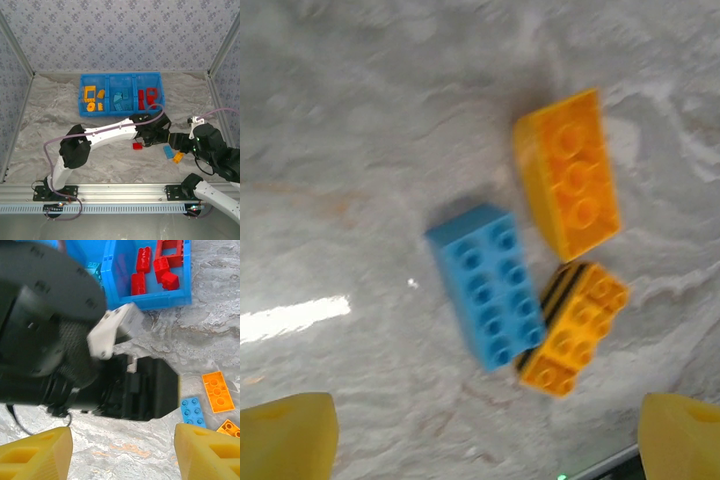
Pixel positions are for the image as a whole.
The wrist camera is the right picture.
Input: What's the distance between the gripper's fingertips and the blue brick at (487, 283) (inches)? Number only.
Output: 3.4
